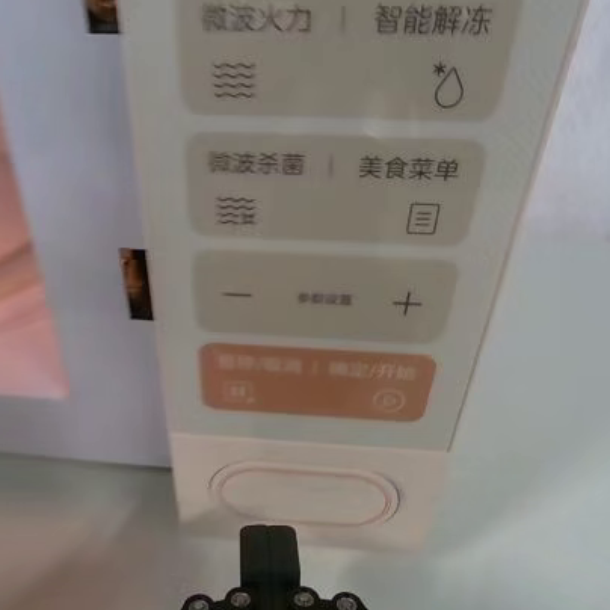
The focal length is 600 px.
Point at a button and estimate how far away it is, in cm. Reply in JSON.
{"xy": [249, 293], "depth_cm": 13.8}
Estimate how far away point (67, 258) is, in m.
0.140
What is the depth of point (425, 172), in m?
0.116
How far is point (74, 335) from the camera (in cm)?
16.3
